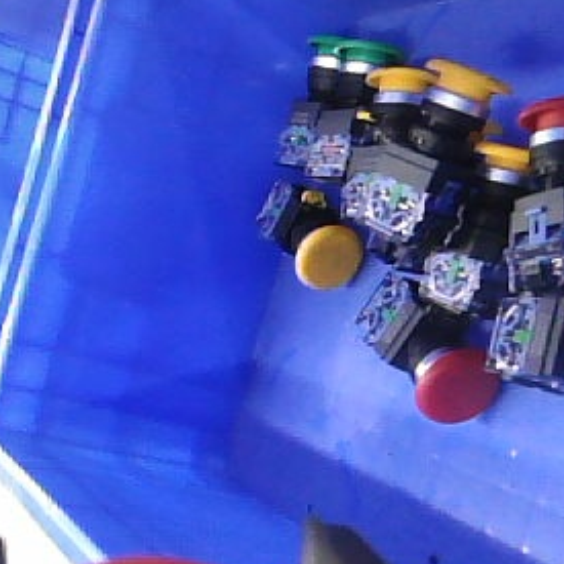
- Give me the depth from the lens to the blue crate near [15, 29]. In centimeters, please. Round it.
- Around 95 centimeters.
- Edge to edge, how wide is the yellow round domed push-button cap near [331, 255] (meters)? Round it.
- Probably around 0.04 meters.
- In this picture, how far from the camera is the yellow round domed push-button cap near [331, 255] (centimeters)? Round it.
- Depth: 54 centimeters.
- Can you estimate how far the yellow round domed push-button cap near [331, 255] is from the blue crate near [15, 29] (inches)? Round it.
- Just about 21 inches.
